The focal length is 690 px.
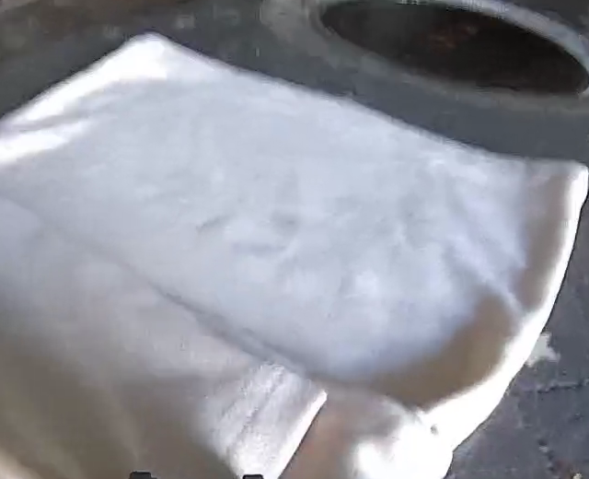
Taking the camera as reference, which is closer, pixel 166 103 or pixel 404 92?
pixel 166 103

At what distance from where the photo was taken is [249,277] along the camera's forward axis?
0.836 feet

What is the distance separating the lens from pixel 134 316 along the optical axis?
21.0 cm

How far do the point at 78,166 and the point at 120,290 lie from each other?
0.115 metres

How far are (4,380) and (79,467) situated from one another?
0.040 m

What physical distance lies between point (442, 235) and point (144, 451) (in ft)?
0.548

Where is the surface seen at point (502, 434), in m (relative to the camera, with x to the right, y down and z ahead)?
(0.069, 0.061, 0.210)

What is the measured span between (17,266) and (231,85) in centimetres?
20.8

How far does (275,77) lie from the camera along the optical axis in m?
0.428

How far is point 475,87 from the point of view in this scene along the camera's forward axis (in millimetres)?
456

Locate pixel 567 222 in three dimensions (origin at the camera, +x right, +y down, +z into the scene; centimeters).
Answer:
(12.6, -1.0, 29.8)

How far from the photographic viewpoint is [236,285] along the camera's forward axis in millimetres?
250

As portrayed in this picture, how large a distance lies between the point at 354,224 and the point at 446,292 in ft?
0.174

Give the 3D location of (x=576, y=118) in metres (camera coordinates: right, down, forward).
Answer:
(0.194, -0.086, 0.435)

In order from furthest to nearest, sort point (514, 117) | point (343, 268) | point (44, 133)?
point (514, 117)
point (44, 133)
point (343, 268)

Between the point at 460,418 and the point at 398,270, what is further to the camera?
the point at 398,270

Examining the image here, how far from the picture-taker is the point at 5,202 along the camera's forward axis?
0.248m

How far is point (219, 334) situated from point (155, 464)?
5.1 centimetres

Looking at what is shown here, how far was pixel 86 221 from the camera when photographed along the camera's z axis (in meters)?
0.276

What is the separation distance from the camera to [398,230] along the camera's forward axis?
0.947 ft

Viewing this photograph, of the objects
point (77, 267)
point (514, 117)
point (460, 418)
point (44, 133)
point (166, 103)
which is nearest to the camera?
point (460, 418)

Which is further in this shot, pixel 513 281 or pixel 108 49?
pixel 108 49

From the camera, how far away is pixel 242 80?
0.399 meters
